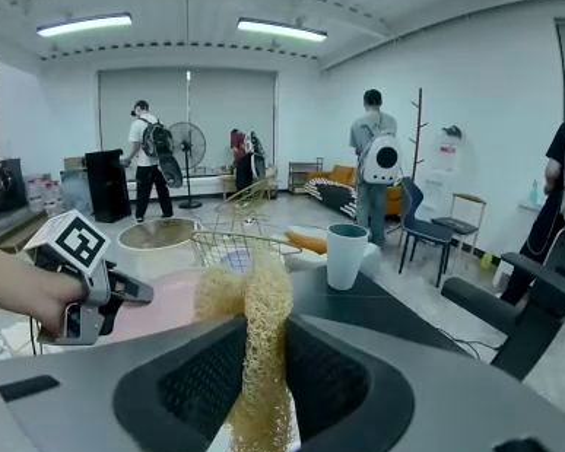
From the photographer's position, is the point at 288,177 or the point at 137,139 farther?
the point at 288,177

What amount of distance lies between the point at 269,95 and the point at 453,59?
3173 mm

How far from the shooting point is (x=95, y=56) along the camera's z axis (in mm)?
2399

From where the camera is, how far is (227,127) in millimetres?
3871

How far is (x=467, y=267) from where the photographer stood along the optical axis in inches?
71.29

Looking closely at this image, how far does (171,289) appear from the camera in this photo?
0.37 m

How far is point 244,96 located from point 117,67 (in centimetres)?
240.7

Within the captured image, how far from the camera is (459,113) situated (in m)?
1.96

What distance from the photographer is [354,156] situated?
3.68 m

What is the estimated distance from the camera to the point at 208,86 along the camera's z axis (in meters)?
3.46

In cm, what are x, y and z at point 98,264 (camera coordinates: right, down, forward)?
(-22.2, 5.1, 21.8)

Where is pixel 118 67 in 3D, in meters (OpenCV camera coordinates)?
(-2.812, -2.707, 2.673)

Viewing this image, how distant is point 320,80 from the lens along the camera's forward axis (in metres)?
4.03

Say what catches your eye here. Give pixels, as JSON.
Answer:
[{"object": "scrubber", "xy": [259, 339]}]

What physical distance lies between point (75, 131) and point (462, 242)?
18.617 ft

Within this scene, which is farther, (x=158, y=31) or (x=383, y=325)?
(x=158, y=31)

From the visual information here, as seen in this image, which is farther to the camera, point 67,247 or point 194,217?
point 194,217

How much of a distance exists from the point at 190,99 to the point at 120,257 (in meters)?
3.06
